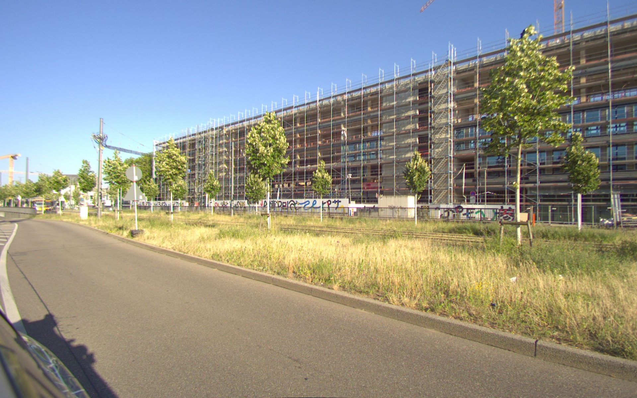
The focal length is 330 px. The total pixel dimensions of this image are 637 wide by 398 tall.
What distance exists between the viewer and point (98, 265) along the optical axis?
26.6 feet

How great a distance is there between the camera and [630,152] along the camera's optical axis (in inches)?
1295

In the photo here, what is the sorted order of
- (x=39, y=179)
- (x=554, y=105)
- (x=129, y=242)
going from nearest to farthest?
(x=554, y=105) < (x=129, y=242) < (x=39, y=179)

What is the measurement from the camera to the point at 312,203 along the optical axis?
5163 centimetres

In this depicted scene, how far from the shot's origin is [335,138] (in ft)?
211

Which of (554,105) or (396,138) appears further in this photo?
(396,138)

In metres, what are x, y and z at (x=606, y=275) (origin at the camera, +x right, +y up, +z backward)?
(5.43, -1.40, -6.13)

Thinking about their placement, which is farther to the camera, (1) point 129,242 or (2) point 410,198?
(2) point 410,198

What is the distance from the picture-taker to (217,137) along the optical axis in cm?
7975

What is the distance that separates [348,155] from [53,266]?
158ft

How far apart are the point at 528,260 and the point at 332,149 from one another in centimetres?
5278

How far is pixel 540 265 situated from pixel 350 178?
4318 centimetres

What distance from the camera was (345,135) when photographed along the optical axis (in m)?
57.9

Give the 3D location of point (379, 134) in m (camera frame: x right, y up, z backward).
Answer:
(10.44, 9.71, -52.24)

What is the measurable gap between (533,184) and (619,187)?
7381 mm

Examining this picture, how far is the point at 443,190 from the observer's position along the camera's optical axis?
45200 millimetres

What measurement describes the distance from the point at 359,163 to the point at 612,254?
47217 mm

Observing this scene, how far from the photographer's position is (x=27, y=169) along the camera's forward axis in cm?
5857

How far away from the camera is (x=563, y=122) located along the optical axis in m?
7.68

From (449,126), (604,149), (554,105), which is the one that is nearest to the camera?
(554,105)

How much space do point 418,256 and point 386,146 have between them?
147 feet

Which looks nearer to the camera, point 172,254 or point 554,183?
point 172,254

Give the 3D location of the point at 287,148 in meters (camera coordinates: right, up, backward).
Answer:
(-1.21, 2.23, -15.44)
